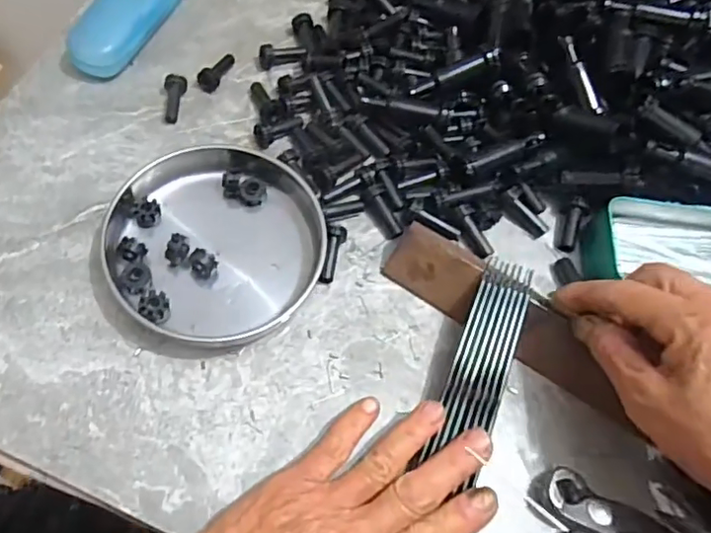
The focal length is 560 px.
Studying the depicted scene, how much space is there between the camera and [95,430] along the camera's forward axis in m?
0.305

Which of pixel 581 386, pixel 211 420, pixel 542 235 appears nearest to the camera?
pixel 211 420

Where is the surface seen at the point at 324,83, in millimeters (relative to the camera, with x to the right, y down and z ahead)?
(-26, -143, 434)

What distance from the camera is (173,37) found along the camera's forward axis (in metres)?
0.458

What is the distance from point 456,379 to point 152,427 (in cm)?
17.8

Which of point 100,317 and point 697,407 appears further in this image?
point 100,317

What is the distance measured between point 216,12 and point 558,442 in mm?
421

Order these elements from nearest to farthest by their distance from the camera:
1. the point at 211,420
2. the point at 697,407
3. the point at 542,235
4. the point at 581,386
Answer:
the point at 697,407 → the point at 211,420 → the point at 581,386 → the point at 542,235

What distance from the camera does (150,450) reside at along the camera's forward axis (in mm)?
307

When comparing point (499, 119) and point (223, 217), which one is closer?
point (223, 217)

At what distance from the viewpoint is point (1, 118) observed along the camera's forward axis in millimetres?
392

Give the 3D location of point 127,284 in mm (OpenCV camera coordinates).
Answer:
(-146, 12, 340)

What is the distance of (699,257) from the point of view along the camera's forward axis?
1.377 feet

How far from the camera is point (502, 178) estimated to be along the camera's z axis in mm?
414

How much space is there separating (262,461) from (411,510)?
8.4 centimetres

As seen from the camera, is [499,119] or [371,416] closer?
[371,416]

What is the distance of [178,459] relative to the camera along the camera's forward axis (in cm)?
30.7

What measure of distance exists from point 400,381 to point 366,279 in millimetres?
69

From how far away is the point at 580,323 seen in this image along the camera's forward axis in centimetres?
34.3

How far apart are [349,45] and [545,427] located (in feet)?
1.036

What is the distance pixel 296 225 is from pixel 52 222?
0.170m

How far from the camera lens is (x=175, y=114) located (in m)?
0.408

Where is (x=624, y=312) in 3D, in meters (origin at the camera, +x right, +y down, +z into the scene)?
(0.131, 0.022, 0.313)
